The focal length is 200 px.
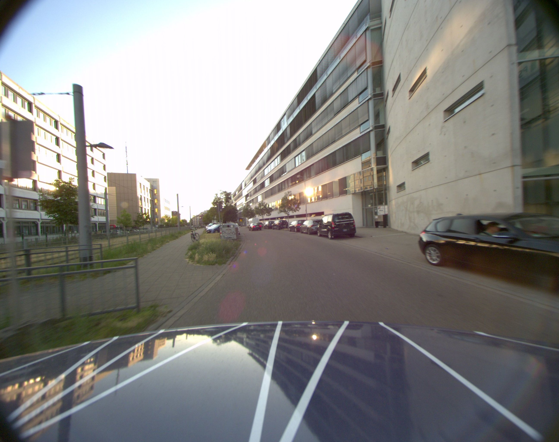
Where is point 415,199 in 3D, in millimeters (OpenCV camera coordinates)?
(8545, -1481, 12406)

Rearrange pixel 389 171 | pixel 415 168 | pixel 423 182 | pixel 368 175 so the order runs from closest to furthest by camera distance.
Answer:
pixel 423 182
pixel 415 168
pixel 389 171
pixel 368 175

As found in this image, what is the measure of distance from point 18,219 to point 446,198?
50.0 m

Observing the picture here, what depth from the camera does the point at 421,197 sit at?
11790 millimetres

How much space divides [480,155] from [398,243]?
4.93m

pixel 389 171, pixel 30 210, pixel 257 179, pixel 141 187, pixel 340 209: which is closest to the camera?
pixel 389 171

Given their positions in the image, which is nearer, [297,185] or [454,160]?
[454,160]

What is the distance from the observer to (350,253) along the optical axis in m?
9.09

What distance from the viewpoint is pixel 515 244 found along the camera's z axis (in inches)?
147

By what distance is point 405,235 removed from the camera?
1359cm

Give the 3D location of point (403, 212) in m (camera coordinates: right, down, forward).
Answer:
(9.22, -0.80, 14.77)

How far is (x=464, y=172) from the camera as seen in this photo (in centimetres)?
839

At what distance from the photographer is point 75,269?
272 inches

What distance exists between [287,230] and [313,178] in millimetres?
9259

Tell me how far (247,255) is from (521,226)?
365 inches

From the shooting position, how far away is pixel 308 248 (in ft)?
37.7

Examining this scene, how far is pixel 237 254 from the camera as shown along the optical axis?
35.1ft

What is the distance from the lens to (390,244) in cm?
1036

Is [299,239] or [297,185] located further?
[297,185]

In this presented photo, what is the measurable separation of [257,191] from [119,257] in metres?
56.7

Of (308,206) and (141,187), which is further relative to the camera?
(141,187)

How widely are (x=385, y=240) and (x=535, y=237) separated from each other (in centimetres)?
736

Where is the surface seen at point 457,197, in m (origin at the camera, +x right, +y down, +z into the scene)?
(7.92, -1.15, 8.79)
